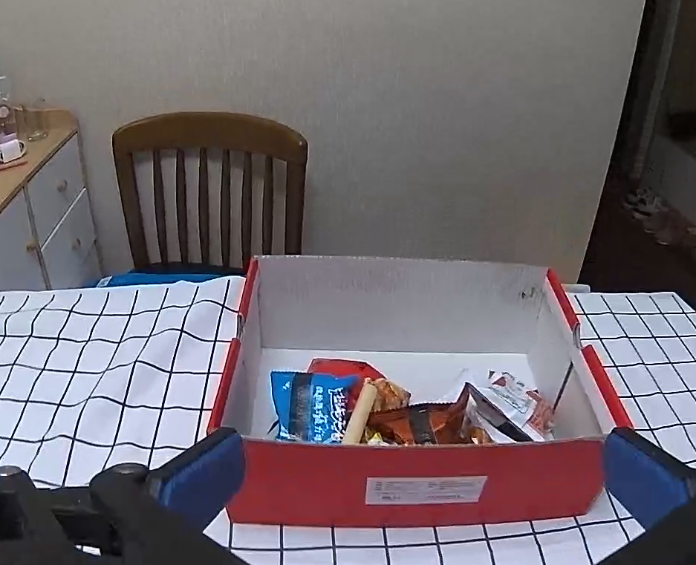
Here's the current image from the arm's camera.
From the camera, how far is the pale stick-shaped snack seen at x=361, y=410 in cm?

40.6 centimetres

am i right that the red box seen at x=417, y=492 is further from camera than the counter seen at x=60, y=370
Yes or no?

no

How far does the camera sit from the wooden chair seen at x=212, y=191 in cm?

122.8 centimetres

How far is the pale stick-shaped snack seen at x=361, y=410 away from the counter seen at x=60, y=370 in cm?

32.3 centimetres

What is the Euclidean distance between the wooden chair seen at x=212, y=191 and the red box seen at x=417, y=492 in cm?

100.5 centimetres

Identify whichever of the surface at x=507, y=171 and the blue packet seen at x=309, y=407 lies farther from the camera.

the surface at x=507, y=171

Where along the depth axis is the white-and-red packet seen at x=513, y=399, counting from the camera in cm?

41.0 centimetres

